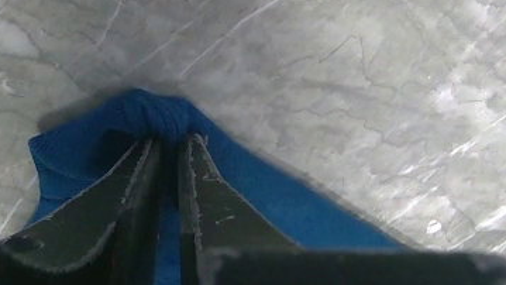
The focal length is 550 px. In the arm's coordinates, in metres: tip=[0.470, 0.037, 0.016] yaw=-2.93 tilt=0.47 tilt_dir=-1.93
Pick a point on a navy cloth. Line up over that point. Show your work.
Navy cloth: pixel (72, 155)
Where the gripper would land: (165, 133)
Error right in the image ≈ -0.026 m
Error up in the image ≈ -0.003 m
Image right, in the arm's axes = (cos(yaw), sin(yaw)) = (cos(-2.93), sin(-2.93)) = (-0.978, -0.210)
Image up, in the arm's axes = (-sin(yaw), cos(yaw)) = (0.210, -0.978)
Move = error right * image right + error up * image up = -0.026 * (-0.978, -0.210) + (-0.003) * (0.210, -0.978) = (0.025, 0.008) m
Goal = tip + move = (0.470, 0.037) + (0.025, 0.008) = (0.495, 0.045) m
Length of the move = sqrt(0.025^2 + 0.008^2) = 0.026 m
Lined up already (within 0.02 m)? 0.026 >= 0.02, so no
